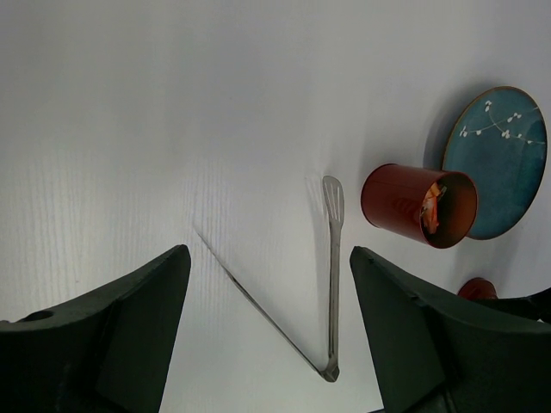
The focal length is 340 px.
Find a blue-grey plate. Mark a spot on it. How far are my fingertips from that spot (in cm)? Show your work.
Where the fingertips would meet: at (272, 253), depth ≈ 14.9 cm
Blue-grey plate: at (498, 138), depth ≈ 48.7 cm
Forward = object depth - fingertip depth = 48.7 - 14.9 = 33.8 cm
Right of the fingertips ≈ 32.6 cm
Down from the fingertips ≈ -12.4 cm
Distance = sqrt(forward^2 + right^2 + down^2) = sqrt(33.8^2 + 32.6^2 + (-12.4)^2) = 48.6 cm
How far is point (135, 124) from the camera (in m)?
0.313
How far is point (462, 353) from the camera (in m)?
0.063
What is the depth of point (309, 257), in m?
0.414
